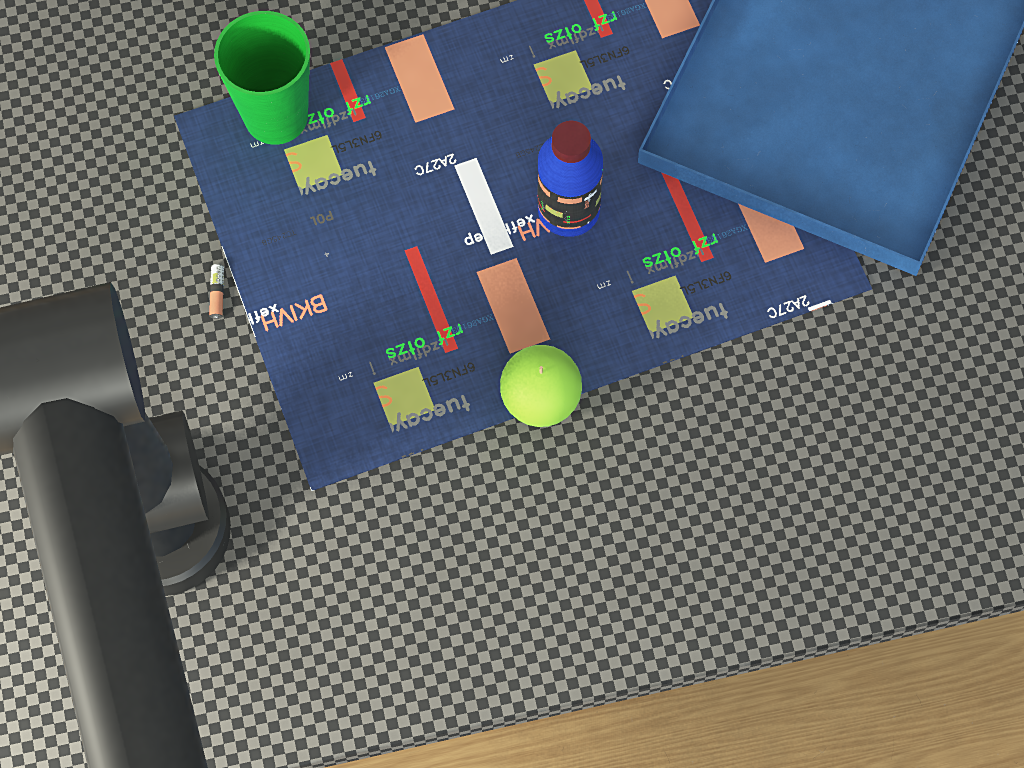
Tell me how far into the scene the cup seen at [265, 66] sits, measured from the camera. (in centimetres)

It's about 189 centimeters away.

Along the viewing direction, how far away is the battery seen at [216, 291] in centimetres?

Its depth is about 185 centimeters.

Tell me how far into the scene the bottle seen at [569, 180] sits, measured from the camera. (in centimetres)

It's 178 centimeters away.

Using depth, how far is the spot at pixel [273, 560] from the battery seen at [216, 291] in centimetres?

Looks like 23 centimeters.

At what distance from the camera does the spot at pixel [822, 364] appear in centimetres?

About 183 centimeters from the camera.

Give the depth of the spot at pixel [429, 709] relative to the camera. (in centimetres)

Approximately 173 centimeters.

